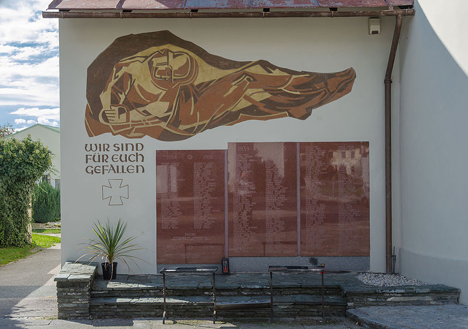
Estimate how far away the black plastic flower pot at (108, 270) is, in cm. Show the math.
Opposite edges: (108, 262), (108, 280)
Physical span ≈ 26.9 cm
Span in pixels = 280 − 262 = 18 px
Focal length ≈ 420 px
Distance from the camera = focal length × physical span / span in pixels = 420 × 26.9 / 18 = 627.7 cm
